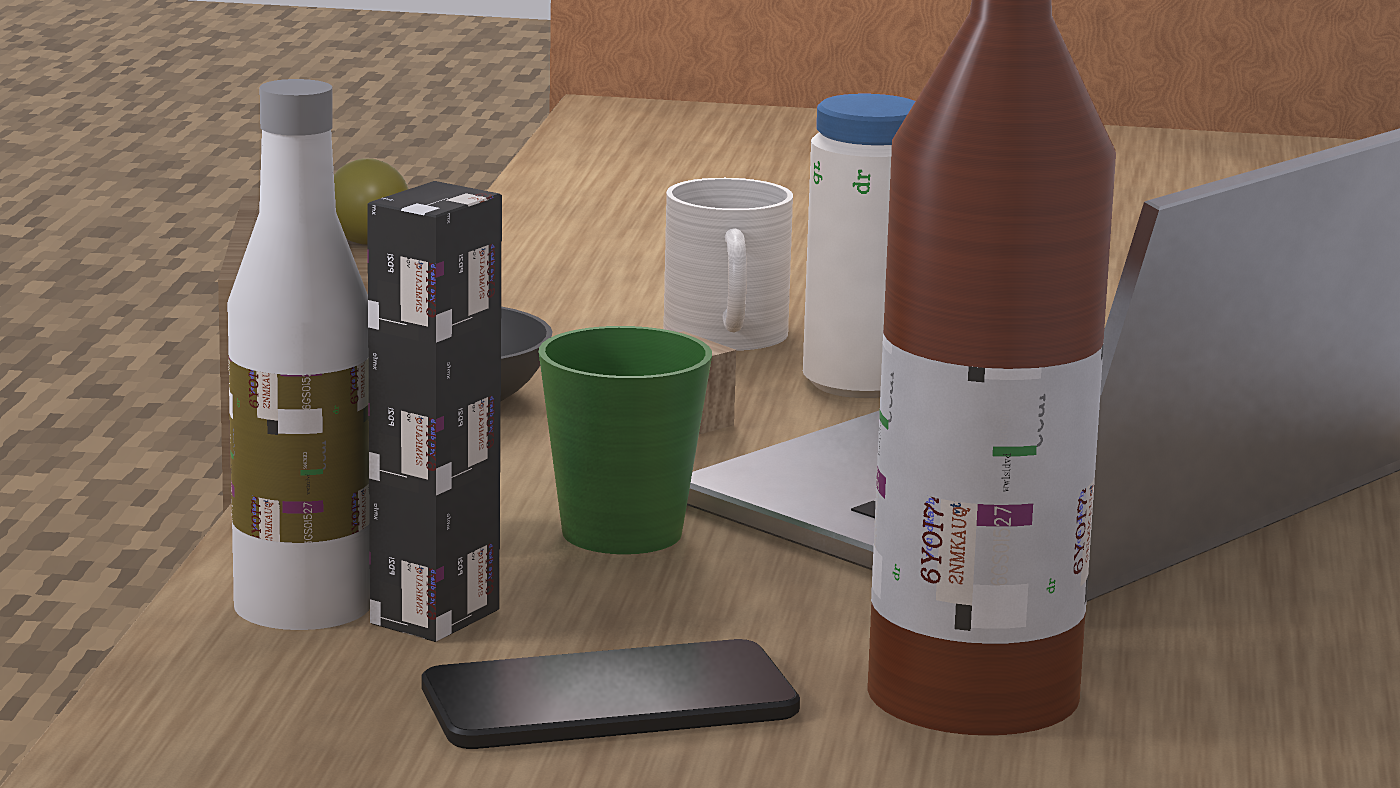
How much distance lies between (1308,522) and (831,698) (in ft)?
1.066

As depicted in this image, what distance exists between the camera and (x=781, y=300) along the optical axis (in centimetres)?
180.9

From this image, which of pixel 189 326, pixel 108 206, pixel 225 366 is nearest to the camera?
pixel 225 366

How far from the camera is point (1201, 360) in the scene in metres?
1.424

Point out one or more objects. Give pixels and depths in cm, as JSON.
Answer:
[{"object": "cup", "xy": [623, 432], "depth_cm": 147.4}, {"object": "jar", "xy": [849, 241], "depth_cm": 169.6}]

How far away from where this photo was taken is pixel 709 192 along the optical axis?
1.839 metres

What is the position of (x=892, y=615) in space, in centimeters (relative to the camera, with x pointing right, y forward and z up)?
(7.8, 132.4, -8.9)

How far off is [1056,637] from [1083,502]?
5.6cm

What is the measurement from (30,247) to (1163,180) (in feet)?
8.878

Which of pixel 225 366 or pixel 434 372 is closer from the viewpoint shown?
pixel 434 372

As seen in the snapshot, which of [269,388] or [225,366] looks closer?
[269,388]

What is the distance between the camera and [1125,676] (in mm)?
1380

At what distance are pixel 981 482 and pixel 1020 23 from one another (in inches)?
7.07

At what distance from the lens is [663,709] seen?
1315mm

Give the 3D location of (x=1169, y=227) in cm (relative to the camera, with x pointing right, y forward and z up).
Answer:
(19.3, 134.6, 6.8)

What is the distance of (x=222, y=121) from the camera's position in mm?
5320

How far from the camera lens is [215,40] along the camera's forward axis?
19.364ft

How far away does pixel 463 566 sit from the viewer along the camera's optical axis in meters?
1.402
